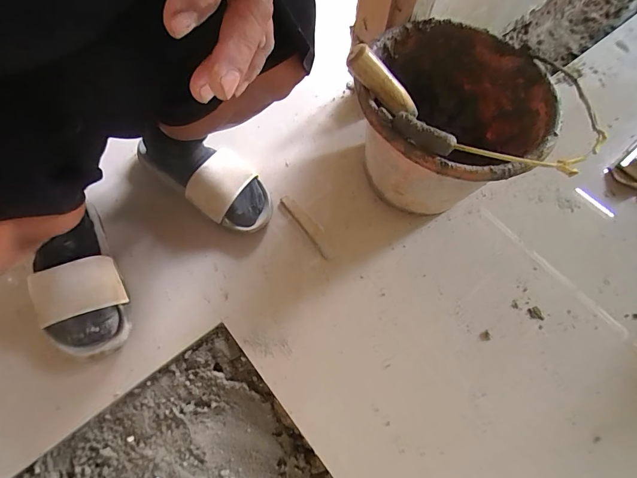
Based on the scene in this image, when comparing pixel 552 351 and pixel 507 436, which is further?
pixel 552 351

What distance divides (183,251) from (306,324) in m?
0.23

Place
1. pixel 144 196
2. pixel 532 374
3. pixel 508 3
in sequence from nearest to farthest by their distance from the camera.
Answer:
pixel 532 374
pixel 144 196
pixel 508 3

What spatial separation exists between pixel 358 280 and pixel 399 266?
71 mm

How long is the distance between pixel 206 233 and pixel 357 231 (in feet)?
0.82

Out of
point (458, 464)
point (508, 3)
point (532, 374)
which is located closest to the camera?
point (458, 464)

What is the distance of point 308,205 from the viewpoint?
59.6 cm

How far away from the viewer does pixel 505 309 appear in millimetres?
539

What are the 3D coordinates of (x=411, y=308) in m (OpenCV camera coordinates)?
(0.141, 0.105, 0.526)

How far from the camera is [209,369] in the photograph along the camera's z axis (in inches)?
19.37

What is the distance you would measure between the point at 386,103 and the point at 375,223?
202 millimetres

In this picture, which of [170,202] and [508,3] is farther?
[508,3]

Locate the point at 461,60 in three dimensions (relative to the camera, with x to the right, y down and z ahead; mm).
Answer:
(225, -281, 546)

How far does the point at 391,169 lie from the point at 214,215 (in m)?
0.28

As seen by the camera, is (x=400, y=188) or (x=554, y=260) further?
(x=554, y=260)

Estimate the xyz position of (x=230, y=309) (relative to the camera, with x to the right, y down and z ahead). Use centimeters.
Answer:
(-13.0, 10.5, 51.4)

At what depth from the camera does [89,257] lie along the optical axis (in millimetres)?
483

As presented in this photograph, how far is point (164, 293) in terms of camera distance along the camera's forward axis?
52.2cm

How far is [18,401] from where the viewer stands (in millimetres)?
450

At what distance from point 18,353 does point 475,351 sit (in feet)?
2.10

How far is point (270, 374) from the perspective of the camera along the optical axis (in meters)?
0.48

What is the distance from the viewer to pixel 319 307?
53.0cm

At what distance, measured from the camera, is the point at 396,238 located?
0.57 m
